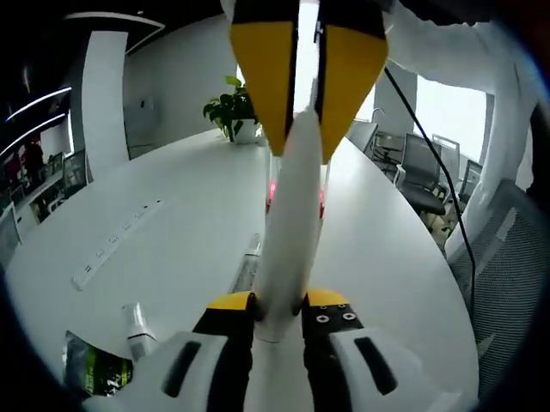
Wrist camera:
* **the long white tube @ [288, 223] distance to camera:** 2.3 inches
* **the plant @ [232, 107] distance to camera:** 28.8 inches
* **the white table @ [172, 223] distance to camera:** 11.2 inches
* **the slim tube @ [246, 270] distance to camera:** 8.4 inches
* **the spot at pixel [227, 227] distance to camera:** 11.3 inches
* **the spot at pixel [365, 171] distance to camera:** 22.3 inches
